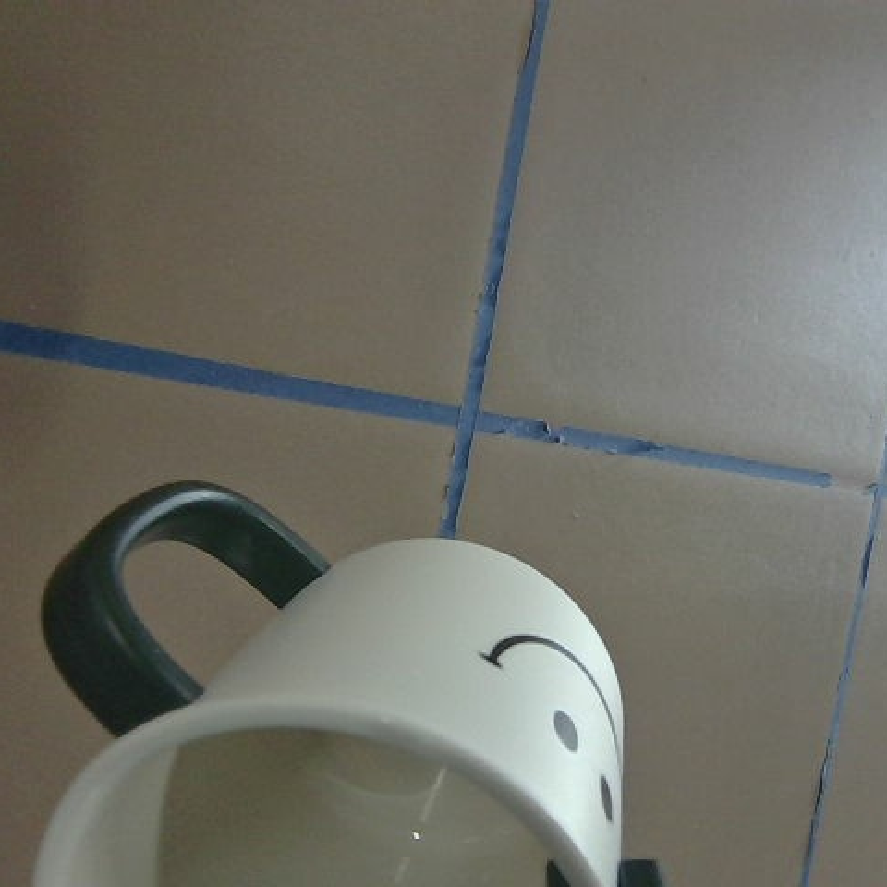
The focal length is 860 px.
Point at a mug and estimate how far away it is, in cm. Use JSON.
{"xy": [416, 740], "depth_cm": 11.3}
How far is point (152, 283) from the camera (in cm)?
30.2
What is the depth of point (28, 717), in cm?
29.7
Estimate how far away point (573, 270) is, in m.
0.424
